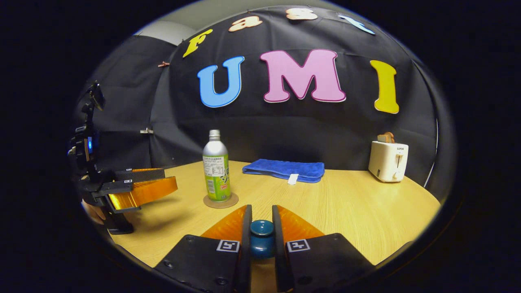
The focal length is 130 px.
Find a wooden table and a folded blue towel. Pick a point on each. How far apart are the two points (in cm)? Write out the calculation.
Wooden table: pixel (350, 211), depth ≈ 22.6 cm
Folded blue towel: pixel (285, 169), depth ≈ 57.6 cm
Gap in the image plane ≈ 12.6 cm
Depth gap = 57.6 - 22.6 = 35.0 cm
Distance = sqrt(gap in the image plane^2 + depth gap^2) = sqrt(12.6^2 + 35.0^2) = 37.2 cm
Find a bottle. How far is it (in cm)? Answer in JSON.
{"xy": [216, 171], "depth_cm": 29.6}
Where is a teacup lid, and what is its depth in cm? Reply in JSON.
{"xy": [261, 240], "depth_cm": 8.2}
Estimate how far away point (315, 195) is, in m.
0.350
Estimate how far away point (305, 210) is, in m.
0.269
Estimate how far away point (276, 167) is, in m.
0.604
